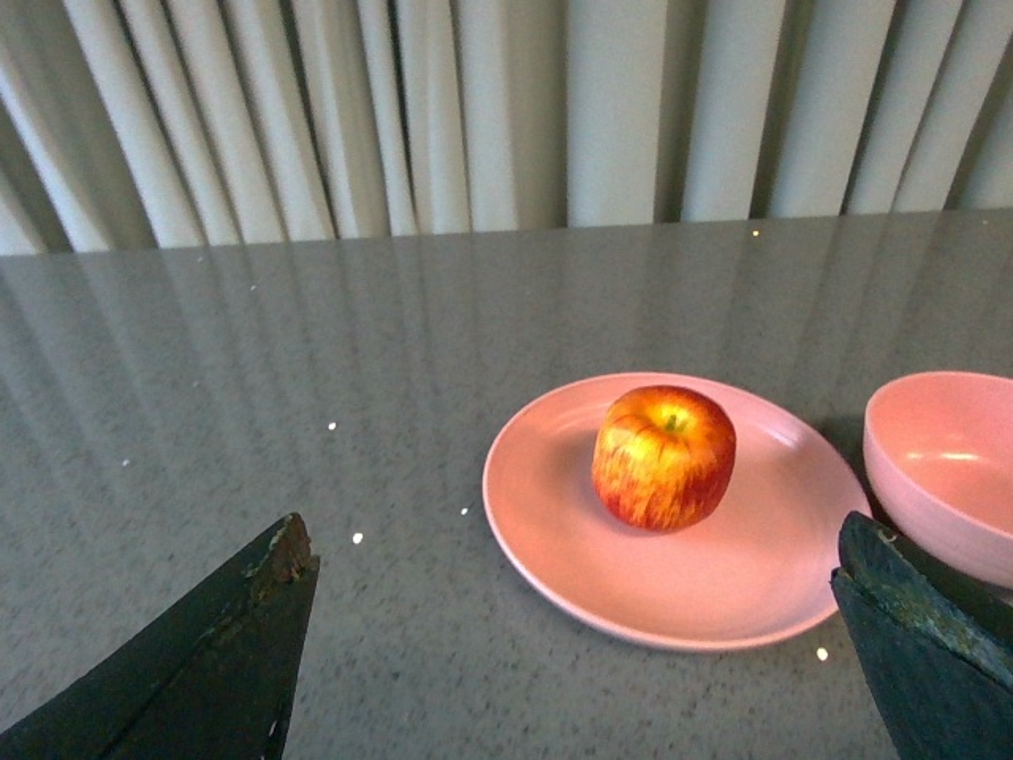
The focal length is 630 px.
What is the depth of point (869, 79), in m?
0.61
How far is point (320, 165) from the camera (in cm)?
65.3
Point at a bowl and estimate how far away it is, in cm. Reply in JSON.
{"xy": [947, 467], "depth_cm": 35.9}
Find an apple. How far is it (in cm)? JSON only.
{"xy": [663, 455], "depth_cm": 29.0}
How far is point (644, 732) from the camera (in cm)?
25.0
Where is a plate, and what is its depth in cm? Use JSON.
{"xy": [713, 588], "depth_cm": 30.1}
